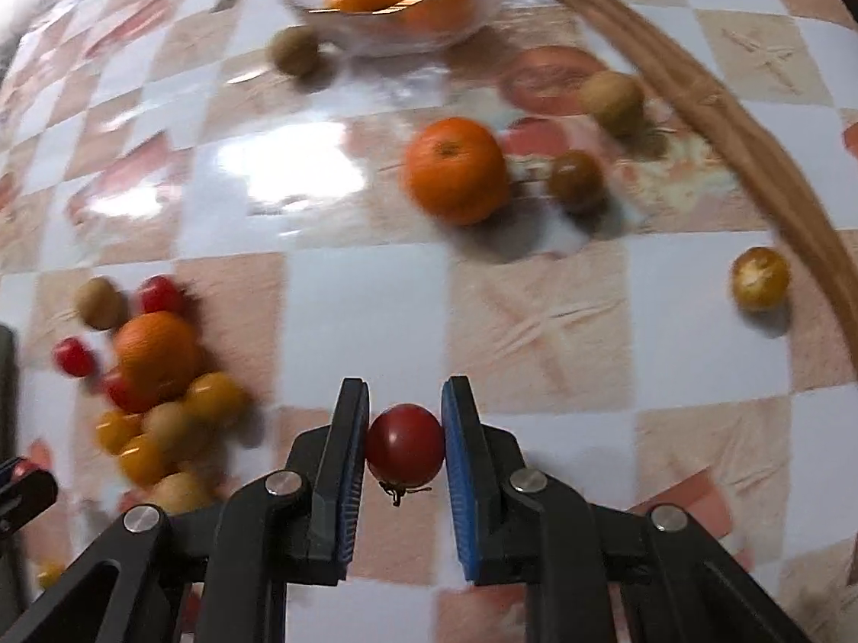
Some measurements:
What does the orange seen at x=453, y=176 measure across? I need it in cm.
3.5
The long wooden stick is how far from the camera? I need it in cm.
16.8
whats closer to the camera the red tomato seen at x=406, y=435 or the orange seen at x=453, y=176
red tomato
